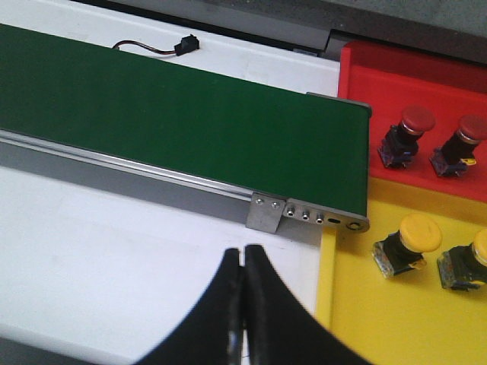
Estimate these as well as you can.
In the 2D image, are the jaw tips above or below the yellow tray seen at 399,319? Above
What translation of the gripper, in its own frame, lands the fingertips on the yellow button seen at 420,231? 0.16 meters to the right; 0.10 meters down; 0.20 meters forward
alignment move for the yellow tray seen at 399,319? 0.15 meters to the right; 0.19 meters down
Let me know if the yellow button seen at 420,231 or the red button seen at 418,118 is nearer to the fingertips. The yellow button
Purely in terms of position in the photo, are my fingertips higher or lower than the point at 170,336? Higher
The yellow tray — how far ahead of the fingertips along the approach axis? 0.19 meters
